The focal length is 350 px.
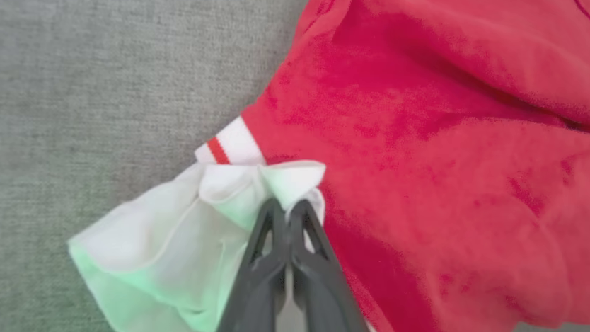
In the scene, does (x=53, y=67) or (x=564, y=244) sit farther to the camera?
(x=564, y=244)

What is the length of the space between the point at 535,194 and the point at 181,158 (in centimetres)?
14.3

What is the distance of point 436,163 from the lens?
139 millimetres

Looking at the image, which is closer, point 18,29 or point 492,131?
point 18,29

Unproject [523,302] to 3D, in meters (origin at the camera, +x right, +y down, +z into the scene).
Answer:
(0.087, 0.052, 0.134)

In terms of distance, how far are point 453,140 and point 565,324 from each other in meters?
0.10

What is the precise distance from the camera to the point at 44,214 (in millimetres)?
101

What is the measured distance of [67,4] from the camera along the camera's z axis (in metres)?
0.11

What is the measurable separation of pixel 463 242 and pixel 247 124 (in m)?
0.09

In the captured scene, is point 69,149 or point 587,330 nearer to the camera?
point 69,149

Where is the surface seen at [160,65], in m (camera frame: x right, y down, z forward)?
(-0.046, -0.035, 0.118)

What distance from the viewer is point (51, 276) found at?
0.326ft

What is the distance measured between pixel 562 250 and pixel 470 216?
0.159ft

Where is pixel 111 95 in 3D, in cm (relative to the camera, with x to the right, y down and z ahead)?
(-6.0, -2.3, 11.1)

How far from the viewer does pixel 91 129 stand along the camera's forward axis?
0.353 feet

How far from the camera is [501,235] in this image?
0.445 feet

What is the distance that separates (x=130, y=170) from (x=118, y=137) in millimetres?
11

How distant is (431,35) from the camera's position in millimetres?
133

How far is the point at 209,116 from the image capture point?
11.9 centimetres

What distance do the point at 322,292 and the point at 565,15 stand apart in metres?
0.23

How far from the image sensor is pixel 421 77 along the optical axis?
0.14m
